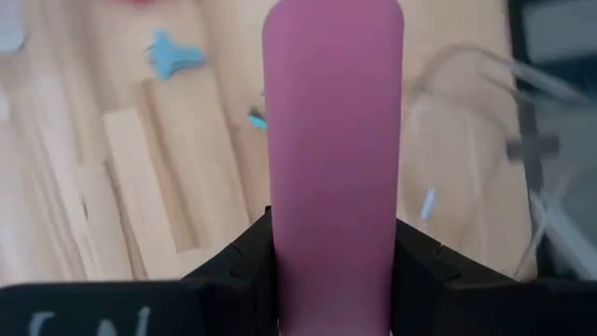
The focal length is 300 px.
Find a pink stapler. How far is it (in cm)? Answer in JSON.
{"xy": [333, 149], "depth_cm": 6.7}
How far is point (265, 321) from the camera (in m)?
0.070
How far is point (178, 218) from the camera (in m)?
0.354
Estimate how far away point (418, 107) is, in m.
0.350
